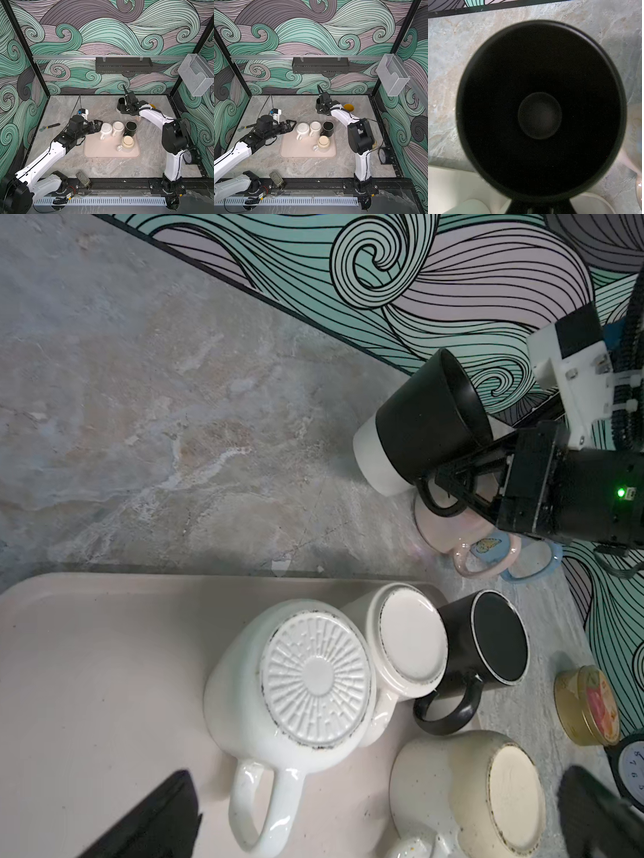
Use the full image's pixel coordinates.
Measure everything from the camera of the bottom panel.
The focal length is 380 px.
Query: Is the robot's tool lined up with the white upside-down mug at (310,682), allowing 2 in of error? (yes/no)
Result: No.
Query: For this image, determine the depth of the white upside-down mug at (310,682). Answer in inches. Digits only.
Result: 8.6
